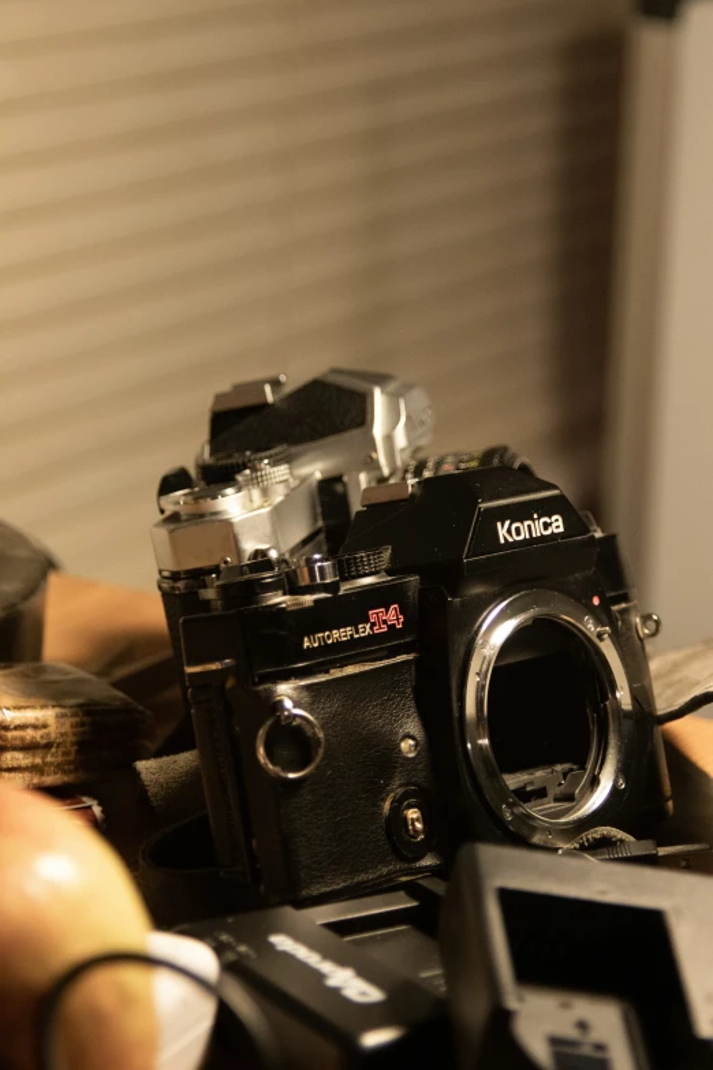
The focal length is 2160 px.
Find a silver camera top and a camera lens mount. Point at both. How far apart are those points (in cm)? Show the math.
Silver camera top: at (287, 465), depth ~ 50.7 cm
Camera lens mount: at (601, 720), depth ~ 46.8 cm
Offset across the image ~ 8.9 cm
Depth offset = 50.7 - 46.8 = 3.9 cm
Distance = sqrt(offset across the image**2 + depth offset**2) = sqrt(8.9**2 + 3.9**2) = 9.7 cm
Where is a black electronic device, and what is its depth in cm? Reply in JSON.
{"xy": [404, 664], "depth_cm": 45.2}
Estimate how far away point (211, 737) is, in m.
0.440
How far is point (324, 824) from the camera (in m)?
0.437
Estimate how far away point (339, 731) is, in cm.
44.1
